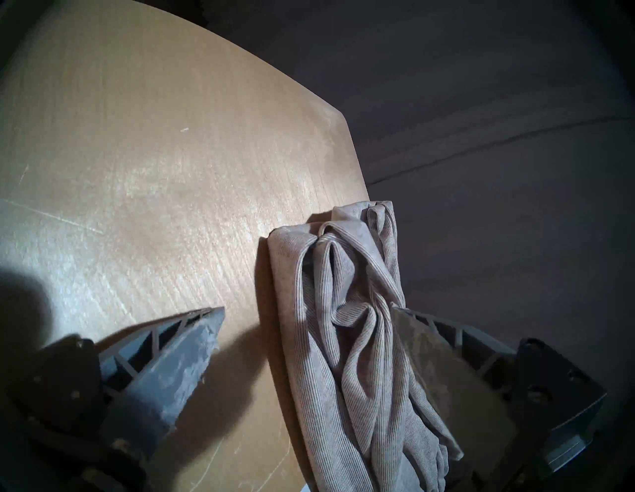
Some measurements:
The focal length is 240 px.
1. What is the depth separation between pixel column 167, row 308 and pixel column 347, row 418, the farther of the two in inches?
Depth difference is 2 in.
2. When you look at this picture and think about how far things are from the camera, which would you say is nearer, pixel column 467, row 194 or pixel column 345, row 231?
That would be pixel column 345, row 231.
3. how far away is pixel column 347, row 418 from pixel column 467, row 194
[inches]
~35 in
4. Find the real distance, not the image one, between pixel column 167, row 308 and pixel column 227, row 103. [inches]
About 6 in.
5. Where along the depth axis is pixel column 227, row 103, counting from the camera in inches?
Approximately 7 in.
